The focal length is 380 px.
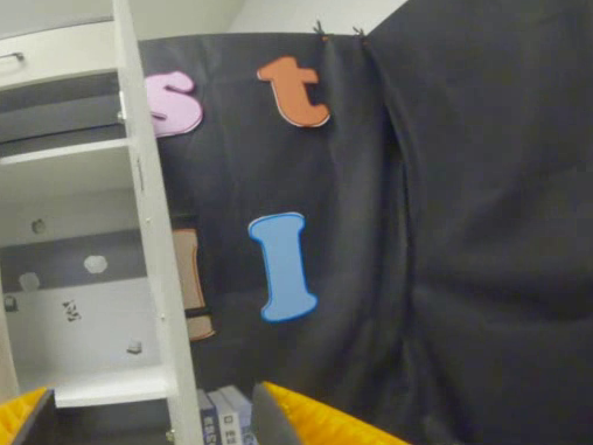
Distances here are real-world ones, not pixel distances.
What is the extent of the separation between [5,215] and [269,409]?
777mm

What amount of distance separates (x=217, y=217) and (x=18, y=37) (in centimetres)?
64.6

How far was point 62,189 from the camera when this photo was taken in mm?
629

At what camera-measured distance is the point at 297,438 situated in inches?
4.13

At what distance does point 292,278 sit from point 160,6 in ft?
7.614

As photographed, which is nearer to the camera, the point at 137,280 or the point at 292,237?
the point at 137,280

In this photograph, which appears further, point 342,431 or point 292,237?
point 292,237

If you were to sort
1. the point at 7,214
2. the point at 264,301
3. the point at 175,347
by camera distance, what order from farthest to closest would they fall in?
the point at 264,301 → the point at 7,214 → the point at 175,347

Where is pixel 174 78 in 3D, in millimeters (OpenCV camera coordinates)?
(-314, -469, 951)

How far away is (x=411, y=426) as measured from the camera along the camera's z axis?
0.972 meters

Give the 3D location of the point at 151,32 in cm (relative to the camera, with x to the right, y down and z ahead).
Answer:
(-92.9, -163.4, 230.2)

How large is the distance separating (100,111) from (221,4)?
2230 millimetres

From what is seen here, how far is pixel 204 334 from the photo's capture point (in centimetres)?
83.6

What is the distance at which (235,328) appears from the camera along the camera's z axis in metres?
0.868

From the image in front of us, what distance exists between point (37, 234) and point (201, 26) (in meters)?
2.500

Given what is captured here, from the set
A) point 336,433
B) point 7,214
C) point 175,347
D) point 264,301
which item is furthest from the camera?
point 264,301

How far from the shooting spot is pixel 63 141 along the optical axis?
0.645 m

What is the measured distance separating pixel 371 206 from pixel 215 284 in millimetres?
473

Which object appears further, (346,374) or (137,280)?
(346,374)

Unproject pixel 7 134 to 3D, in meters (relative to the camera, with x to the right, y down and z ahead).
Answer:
(-0.561, -0.218, 0.566)

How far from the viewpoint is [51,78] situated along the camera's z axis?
47.3cm

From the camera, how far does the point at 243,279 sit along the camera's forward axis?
893 millimetres

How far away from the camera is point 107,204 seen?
27.71 inches
